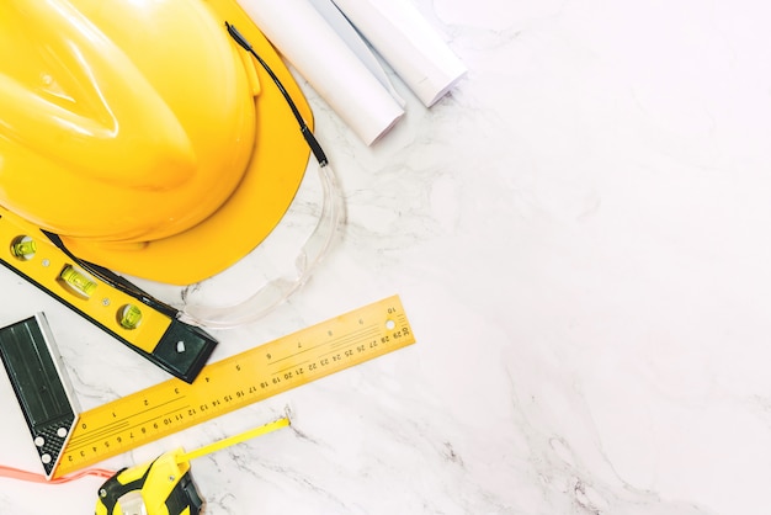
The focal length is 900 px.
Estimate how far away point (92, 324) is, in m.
0.70
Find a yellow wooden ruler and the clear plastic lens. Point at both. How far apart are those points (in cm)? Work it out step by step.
Yellow wooden ruler: pixel (238, 382), depth ≈ 70.0 cm
Clear plastic lens: pixel (282, 282), depth ≈ 69.2 cm
Difference in the image plane ≈ 8.5 cm
Depth difference = 70.0 - 69.2 = 0.8 cm
Straight-line distance = √(difference in the image plane² + depth difference²) = √(8.5² + 0.8²) = 8.5 cm
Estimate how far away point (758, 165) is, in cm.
67.6
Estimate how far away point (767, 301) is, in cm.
67.8
